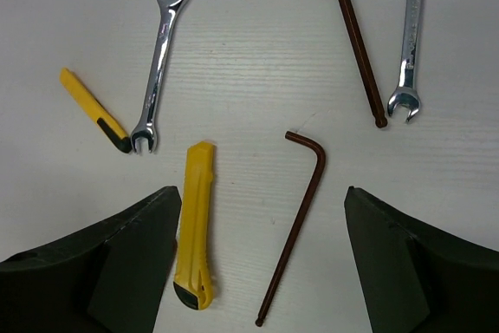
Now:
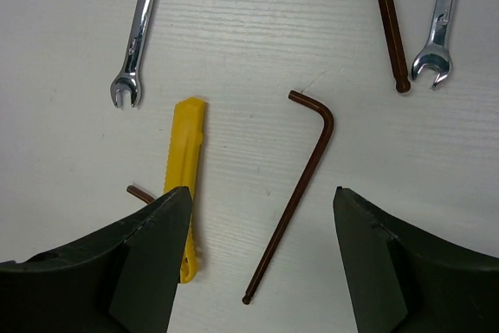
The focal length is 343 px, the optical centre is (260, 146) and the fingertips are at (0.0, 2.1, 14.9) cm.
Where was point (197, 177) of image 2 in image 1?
[209, 211]
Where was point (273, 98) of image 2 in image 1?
[272, 138]
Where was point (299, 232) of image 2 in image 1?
[303, 256]
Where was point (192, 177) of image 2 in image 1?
[205, 211]
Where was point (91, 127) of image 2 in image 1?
[113, 173]
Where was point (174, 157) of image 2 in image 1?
[188, 194]
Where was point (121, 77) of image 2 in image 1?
[139, 127]
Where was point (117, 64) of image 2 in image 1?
[135, 116]
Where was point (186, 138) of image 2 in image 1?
[198, 177]
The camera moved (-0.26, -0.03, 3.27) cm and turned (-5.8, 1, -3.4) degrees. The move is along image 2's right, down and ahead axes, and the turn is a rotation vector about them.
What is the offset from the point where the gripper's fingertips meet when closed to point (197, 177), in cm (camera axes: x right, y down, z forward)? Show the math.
In image 1: (209, 211)
Lens distortion: small
Corrected for the turn = (209, 211) rotated by (5.8, -1, 3.4) degrees = (201, 172)
Parallax in y = 172 - 177 = -5 px, too small to triangulate
Estimated depth ~ 23.8 cm
Right of the camera = (x - centre x) * depth / focal length = (197 - 260) * 23.8 / 343 = -4.4 cm
Down from the camera = (y - centre y) * depth / focal length = (177 - 146) * 23.8 / 343 = 2.2 cm
Offset = (right, down, depth) - fingertips = (-4.4, 2.2, 23.8) - (0.0, 2.1, 14.9) = (-4.4, 0.1, 8.9) cm
Is that point where the fingertips would close? no
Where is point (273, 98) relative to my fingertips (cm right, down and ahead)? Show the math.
In image 1: (272, 138)
Lens distortion: small
Corrected for the turn = (272, 138) rotated by (5.8, -1, 3.4) degrees = (268, 104)
Parallax in y = 104 - 98 = 6 px, too small to triangulate
Estimated depth ~ 21.8 cm
Right of the camera = (x - centre x) * depth / focal length = (273 - 260) * 21.8 / 343 = 0.8 cm
Down from the camera = (y - centre y) * depth / focal length = (98 - 146) * 21.8 / 343 = -3.1 cm
Offset = (right, down, depth) - fingertips = (0.8, -3.1, 21.8) - (0.0, 2.1, 14.9) = (0.8, -5.2, 6.9) cm
Is that point where the fingertips would close? no
